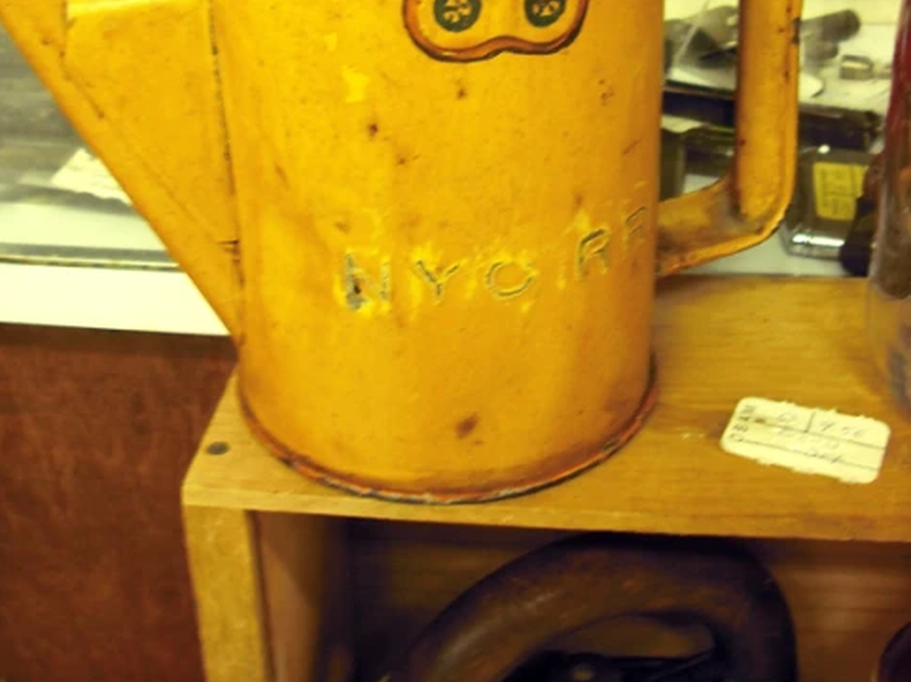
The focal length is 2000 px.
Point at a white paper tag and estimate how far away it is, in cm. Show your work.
Position in the image: (807, 440)
Edges: (726, 425), (885, 453)
Apparent size = √((885 - 726)² + (453 - 425)²) = 161 px
Physical size ≈ 5.7 cm
Depth = focal length · physical size / apparent size = 2000 · 5.7 / 161 = 70.8 cm
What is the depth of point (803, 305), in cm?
78.4
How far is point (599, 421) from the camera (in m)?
0.69
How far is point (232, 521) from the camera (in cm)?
71.0
